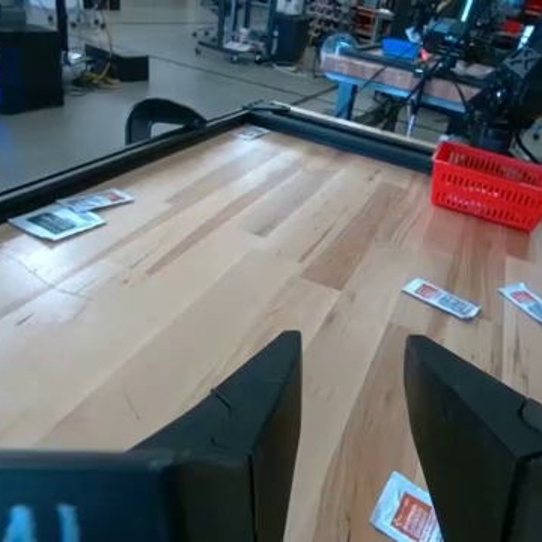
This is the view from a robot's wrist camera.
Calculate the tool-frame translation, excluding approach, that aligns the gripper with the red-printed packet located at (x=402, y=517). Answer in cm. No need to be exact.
right 3, down 14

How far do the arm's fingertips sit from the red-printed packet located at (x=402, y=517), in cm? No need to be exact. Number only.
17

